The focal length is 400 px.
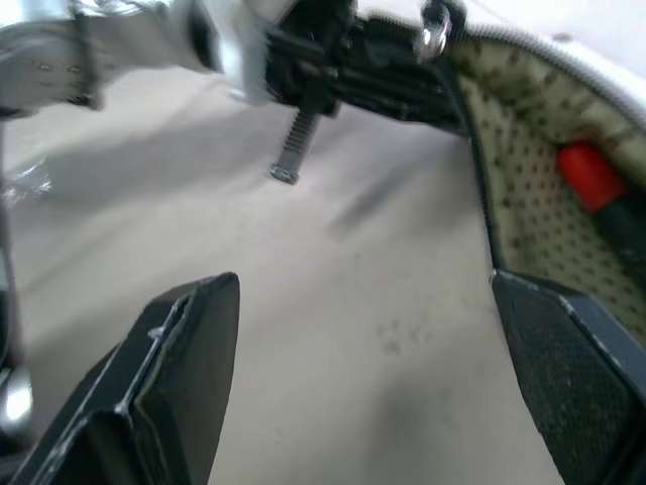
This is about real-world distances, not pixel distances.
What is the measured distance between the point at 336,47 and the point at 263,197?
0.315 ft

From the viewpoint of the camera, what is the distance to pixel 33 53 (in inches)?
7.44

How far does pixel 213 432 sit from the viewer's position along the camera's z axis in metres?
0.076

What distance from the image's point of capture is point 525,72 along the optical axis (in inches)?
5.68

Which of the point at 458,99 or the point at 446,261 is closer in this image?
the point at 458,99

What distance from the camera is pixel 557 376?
0.233 ft

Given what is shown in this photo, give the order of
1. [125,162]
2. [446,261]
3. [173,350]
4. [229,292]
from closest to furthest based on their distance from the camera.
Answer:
[173,350]
[229,292]
[446,261]
[125,162]

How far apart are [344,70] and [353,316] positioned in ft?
0.377

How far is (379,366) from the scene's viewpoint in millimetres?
178

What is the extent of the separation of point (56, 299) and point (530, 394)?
24.8 centimetres

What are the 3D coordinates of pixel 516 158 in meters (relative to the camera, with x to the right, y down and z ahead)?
(0.082, -0.035, 0.163)

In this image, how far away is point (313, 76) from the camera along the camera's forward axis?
185 mm

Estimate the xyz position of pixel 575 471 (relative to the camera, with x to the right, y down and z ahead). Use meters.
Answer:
(0.045, 0.039, 0.068)

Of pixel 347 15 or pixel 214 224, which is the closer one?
pixel 347 15

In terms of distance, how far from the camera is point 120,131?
290 mm

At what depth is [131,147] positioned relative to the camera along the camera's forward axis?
28.0cm

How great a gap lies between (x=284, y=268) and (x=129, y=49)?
13.6 centimetres

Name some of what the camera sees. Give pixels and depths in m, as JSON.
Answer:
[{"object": "red marker", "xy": [595, 188], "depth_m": 0.164}]
